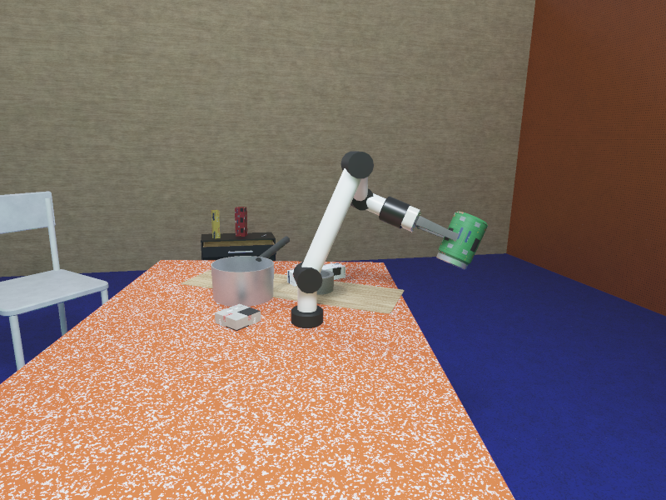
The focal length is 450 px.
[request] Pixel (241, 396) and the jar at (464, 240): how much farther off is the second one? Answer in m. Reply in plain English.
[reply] Close to 0.311 m.
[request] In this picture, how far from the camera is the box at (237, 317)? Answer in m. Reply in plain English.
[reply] Maybe 1.052 m.
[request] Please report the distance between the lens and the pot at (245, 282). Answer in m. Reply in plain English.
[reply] It's 1.171 m away.
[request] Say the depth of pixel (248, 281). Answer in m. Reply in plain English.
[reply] Around 1.173 m.
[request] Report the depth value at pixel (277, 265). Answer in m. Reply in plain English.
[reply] Looks like 1.591 m.
